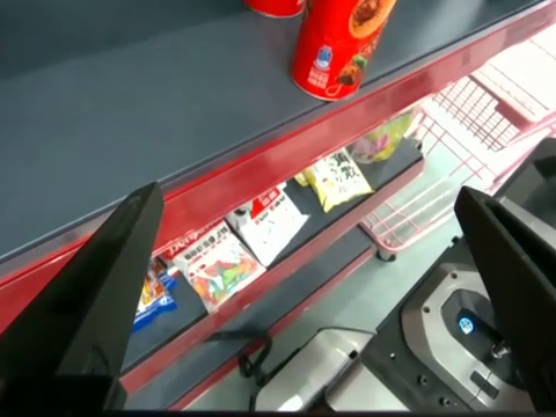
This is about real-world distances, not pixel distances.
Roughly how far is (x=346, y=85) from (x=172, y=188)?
17.1 cm

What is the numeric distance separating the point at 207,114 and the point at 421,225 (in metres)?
1.249

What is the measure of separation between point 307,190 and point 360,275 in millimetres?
574

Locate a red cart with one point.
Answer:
[516, 80]

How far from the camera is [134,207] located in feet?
0.365

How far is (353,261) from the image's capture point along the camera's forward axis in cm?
120.8

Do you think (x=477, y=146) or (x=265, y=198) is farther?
(x=477, y=146)

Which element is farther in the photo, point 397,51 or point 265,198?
point 265,198

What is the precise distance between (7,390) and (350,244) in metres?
1.203

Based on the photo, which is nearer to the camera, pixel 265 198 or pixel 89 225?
pixel 89 225

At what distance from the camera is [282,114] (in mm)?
314

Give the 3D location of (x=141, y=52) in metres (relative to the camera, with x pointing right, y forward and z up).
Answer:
(-0.114, 0.323, 0.131)

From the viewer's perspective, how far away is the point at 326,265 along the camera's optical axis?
46.13 inches

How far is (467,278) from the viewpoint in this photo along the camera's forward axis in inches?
16.33

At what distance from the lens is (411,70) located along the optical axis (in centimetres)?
38.3

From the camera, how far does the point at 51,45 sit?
30.8 centimetres

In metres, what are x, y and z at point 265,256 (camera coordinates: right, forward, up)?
(-0.021, 0.688, -0.088)

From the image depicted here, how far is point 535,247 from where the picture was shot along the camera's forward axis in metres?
0.096
